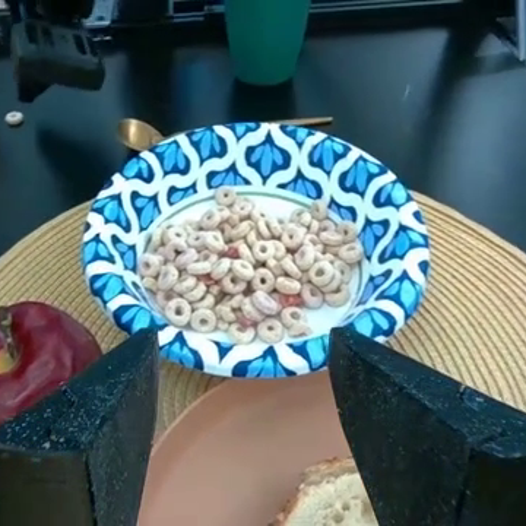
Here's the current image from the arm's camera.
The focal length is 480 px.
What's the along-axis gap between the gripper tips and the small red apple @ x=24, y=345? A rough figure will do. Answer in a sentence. I'd say 2 inches.
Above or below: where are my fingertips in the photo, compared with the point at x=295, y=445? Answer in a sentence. The fingertips appear above the point at x=295, y=445 in the photo.
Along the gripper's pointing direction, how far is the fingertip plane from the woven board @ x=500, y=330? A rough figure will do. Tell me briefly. Still 5 inches.
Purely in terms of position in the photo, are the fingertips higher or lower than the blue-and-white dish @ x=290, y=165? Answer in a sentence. In the photo, the fingertips appear lower than the blue-and-white dish @ x=290, y=165.
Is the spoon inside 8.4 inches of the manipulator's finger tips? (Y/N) N
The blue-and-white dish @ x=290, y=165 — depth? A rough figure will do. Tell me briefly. Estimated at 12 inches.
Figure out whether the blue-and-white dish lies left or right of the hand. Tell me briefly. Going by the photo, right.
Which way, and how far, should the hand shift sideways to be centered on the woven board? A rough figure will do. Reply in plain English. 6 inches to the right to line up with the woven board.
